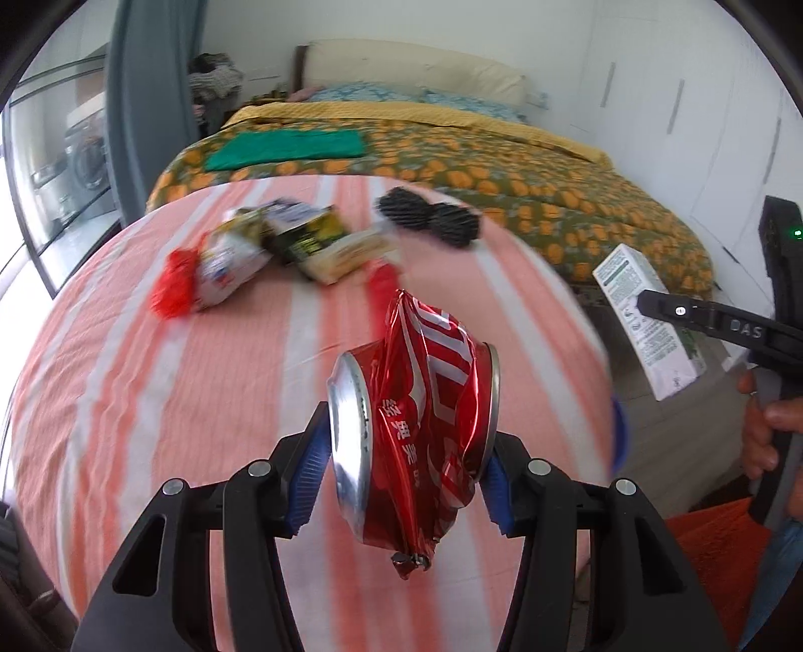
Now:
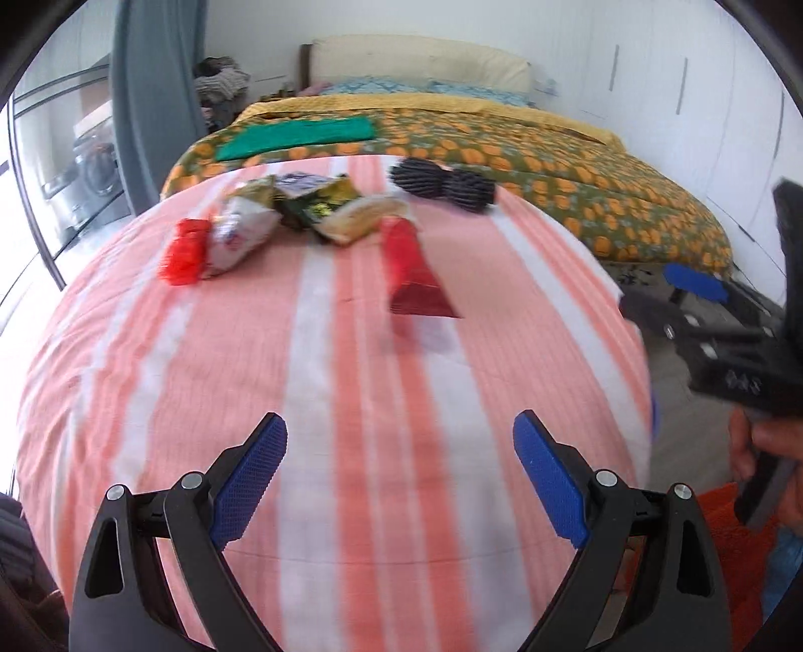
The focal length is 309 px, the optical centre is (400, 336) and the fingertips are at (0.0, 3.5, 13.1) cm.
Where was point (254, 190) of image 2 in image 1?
[244, 225]
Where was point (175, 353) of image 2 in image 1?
[171, 392]
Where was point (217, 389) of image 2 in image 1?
[214, 433]
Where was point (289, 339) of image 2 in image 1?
[279, 385]
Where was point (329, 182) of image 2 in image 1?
[318, 215]
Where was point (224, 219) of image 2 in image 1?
[213, 254]
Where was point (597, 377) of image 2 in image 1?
[563, 425]
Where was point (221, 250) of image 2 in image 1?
[211, 286]
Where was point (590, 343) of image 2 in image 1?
[559, 391]
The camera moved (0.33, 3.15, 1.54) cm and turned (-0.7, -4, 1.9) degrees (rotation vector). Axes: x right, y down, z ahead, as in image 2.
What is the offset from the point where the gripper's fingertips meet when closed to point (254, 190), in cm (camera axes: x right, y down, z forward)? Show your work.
Match in image 1: (244, 225)
Lens distortion: too large to triangulate
Estimated depth ≈ 22.4 cm
Right of the camera ≈ -12.6 cm
Down from the camera ≈ -12.6 cm
Offset = (right, down, depth) - fingertips = (-12.6, -12.6, 22.4) - (0.0, 3.5, 13.1) = (-12.6, -16.1, 9.3) cm
Between the fingers? no
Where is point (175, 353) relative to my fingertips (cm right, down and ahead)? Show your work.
Match in image 1: (171, 392)
Lens distortion: too large to triangulate
Estimated depth ≈ 17.0 cm
Right of the camera ≈ -15.5 cm
Down from the camera ≈ 1.2 cm
Offset = (right, down, depth) - fingertips = (-15.5, 1.2, 17.0) - (0.0, 3.5, 13.1) = (-15.5, -2.3, 3.9) cm
Between the fingers? no
